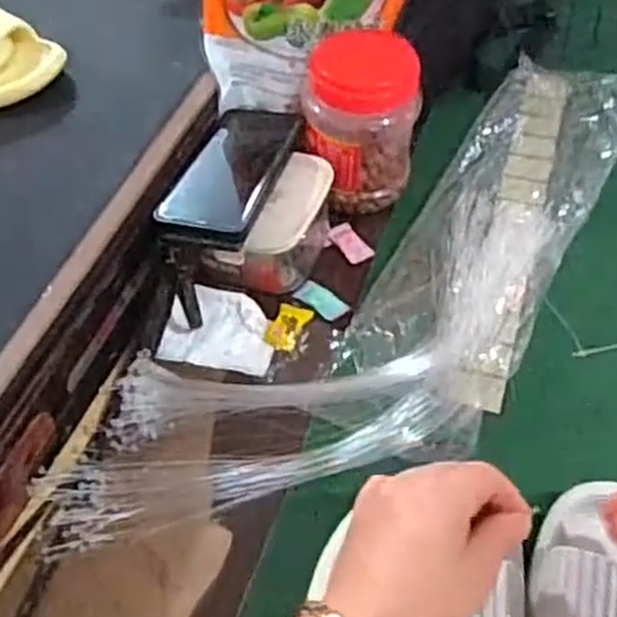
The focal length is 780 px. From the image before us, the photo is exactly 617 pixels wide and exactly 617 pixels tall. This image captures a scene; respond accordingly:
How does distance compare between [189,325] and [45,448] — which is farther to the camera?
[189,325]

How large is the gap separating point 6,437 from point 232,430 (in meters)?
0.155

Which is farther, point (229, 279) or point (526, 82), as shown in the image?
point (526, 82)

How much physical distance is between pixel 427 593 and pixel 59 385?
0.291 m

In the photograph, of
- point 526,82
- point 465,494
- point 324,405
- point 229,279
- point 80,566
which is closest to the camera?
point 465,494

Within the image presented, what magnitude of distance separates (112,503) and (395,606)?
0.238 meters

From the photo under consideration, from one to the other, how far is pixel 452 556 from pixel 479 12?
60.4 cm

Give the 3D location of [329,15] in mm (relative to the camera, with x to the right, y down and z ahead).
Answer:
(17, -240, 632)

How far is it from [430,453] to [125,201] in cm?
28.0

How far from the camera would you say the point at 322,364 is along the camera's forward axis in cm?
58.0

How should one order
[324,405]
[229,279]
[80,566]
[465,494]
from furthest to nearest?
[229,279] > [324,405] > [80,566] > [465,494]

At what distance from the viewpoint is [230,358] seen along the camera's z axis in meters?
0.596

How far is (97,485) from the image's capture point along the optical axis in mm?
533

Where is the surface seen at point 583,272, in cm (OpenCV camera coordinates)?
(21.2, -2.9, 62.6)

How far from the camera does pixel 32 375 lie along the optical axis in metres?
0.504

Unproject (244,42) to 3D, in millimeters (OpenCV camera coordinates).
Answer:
(-55, -227, 655)

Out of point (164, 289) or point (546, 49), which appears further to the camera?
point (546, 49)

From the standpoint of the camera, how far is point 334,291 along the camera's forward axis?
641 mm

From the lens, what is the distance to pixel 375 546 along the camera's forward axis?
0.383 meters

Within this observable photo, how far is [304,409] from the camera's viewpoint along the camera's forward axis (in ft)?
1.856

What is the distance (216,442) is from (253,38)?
1.105ft

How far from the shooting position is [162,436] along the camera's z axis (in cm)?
56.0

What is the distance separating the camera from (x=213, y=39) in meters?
0.656
